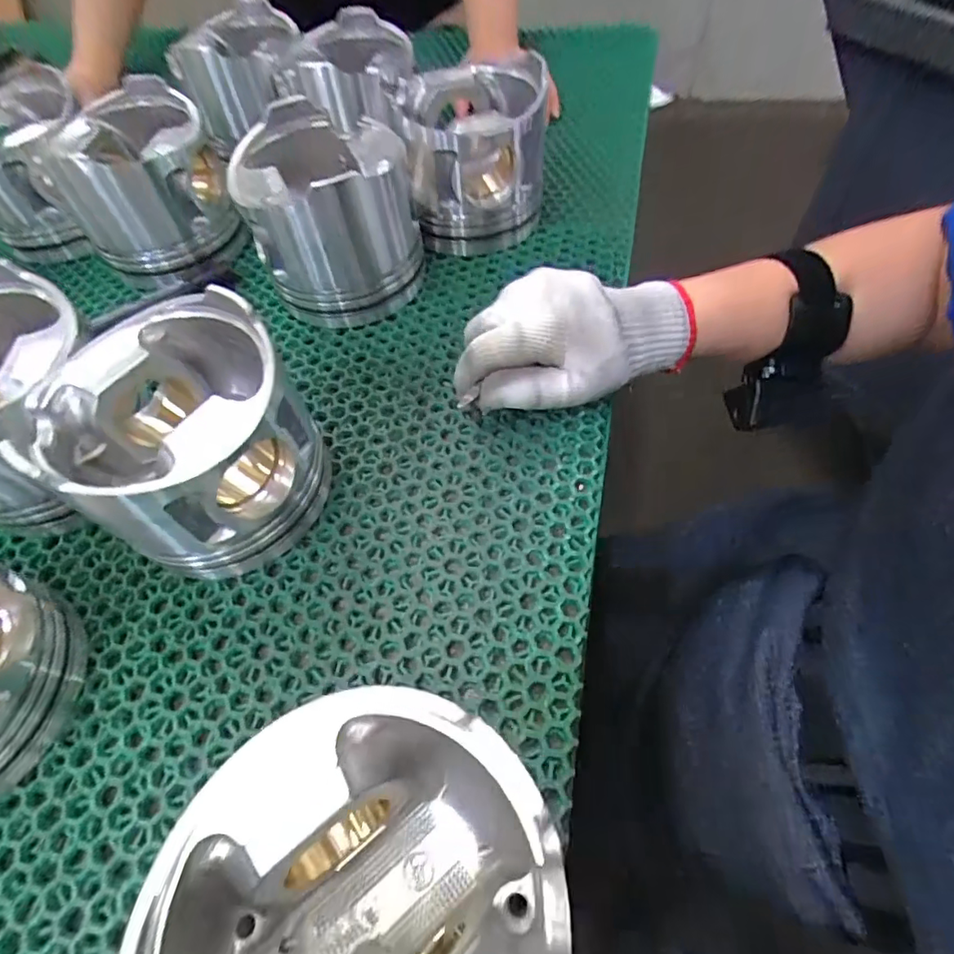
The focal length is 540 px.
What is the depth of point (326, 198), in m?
0.32
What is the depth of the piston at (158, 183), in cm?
41.2
